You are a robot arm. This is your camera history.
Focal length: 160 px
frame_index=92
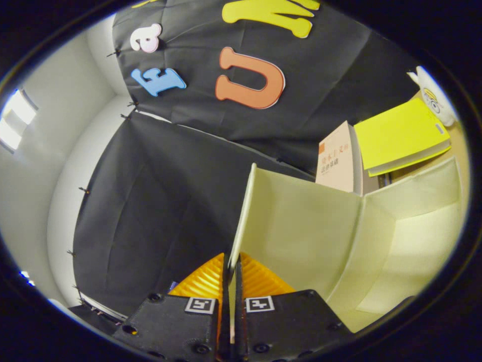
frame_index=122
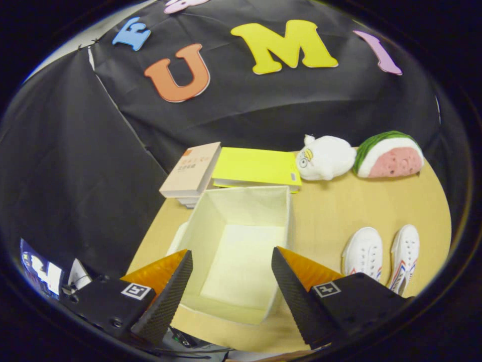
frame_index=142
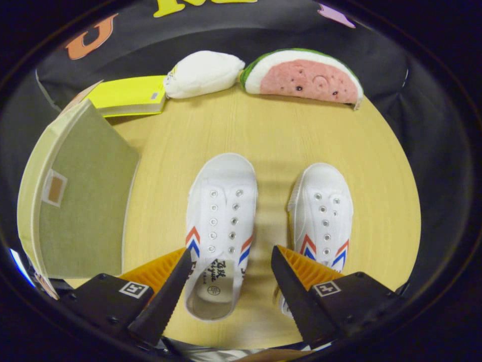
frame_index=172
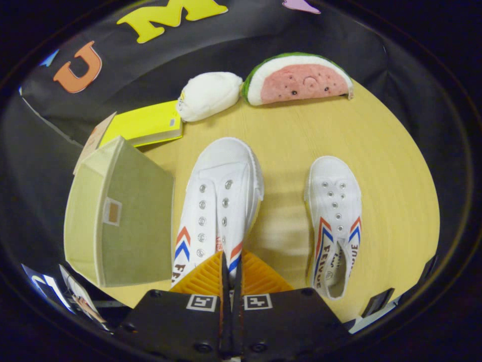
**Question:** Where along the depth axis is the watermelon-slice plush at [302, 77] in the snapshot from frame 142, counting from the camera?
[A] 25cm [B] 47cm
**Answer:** [A] 25cm

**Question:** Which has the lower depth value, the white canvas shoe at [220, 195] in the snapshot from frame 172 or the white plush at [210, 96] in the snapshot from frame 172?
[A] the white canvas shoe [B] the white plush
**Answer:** [A] the white canvas shoe

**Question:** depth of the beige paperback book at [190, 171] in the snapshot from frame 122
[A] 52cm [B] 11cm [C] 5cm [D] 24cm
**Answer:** [A] 52cm

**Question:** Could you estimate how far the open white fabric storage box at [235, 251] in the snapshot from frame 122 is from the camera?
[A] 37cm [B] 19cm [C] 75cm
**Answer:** [A] 37cm

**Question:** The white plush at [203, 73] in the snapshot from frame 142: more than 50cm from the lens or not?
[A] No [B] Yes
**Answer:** [A] No

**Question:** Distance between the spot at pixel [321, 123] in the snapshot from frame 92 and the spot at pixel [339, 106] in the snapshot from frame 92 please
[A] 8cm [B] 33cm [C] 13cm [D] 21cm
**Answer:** [C] 13cm

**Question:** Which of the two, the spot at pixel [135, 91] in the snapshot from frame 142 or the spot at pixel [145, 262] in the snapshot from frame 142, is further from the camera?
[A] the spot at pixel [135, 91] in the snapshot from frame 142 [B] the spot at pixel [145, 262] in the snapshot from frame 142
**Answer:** [A] the spot at pixel [135, 91] in the snapshot from frame 142

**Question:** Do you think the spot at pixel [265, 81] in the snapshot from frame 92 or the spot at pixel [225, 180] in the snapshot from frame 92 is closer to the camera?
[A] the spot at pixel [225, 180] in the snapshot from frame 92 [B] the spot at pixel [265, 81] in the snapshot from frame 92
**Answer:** [B] the spot at pixel [265, 81] in the snapshot from frame 92

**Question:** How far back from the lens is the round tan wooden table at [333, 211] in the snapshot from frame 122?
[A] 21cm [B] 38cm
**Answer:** [B] 38cm

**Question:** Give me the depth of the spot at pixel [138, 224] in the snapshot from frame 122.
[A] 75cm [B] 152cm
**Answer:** [A] 75cm

